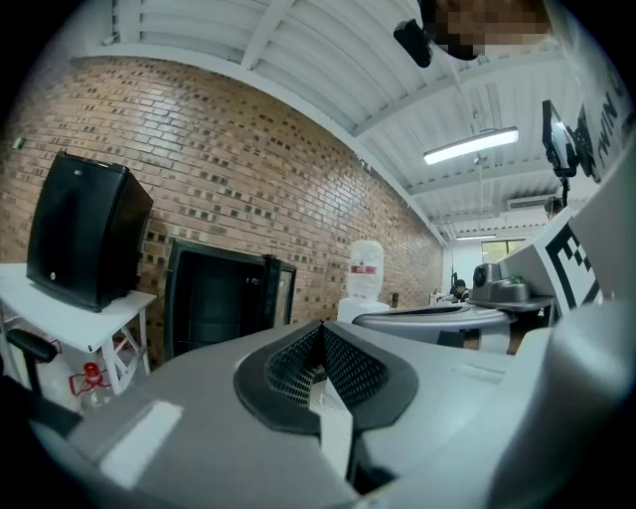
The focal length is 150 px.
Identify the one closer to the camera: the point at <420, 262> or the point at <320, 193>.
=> point at <320, 193>
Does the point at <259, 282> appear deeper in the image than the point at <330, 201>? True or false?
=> false
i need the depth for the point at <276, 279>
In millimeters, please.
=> 541
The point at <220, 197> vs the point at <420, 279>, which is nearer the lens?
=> point at <220, 197>
